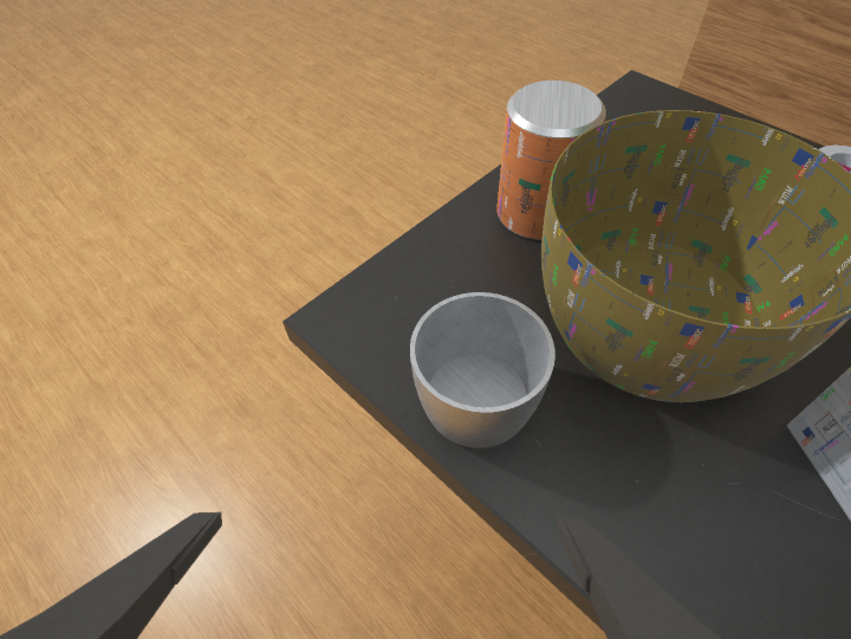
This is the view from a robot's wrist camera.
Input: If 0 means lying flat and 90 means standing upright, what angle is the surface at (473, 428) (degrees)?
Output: 85
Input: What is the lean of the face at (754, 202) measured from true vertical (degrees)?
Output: 8
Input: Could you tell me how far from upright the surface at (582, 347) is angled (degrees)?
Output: 16
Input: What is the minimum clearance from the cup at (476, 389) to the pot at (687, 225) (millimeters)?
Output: 20
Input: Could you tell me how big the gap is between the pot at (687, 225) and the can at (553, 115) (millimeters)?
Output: 5
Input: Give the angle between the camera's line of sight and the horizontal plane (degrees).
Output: 53
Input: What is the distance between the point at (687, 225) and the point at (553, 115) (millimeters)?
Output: 152
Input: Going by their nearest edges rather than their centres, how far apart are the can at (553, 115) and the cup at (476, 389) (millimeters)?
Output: 120
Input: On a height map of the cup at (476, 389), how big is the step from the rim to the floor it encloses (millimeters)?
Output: 60
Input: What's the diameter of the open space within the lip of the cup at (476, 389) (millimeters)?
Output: 82
